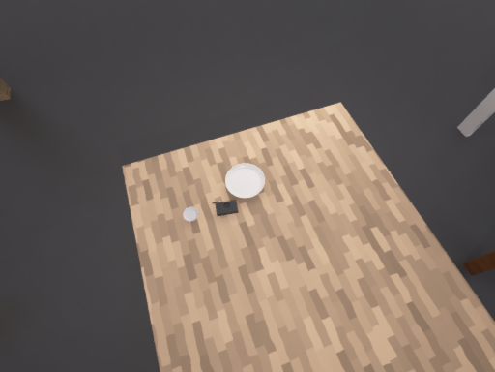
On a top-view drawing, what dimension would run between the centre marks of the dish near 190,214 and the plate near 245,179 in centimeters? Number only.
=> 21.5
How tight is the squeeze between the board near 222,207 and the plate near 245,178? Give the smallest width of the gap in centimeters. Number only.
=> 1.2
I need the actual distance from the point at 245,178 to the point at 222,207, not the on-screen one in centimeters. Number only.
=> 13.7
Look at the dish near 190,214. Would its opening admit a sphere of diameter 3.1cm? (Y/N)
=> Y
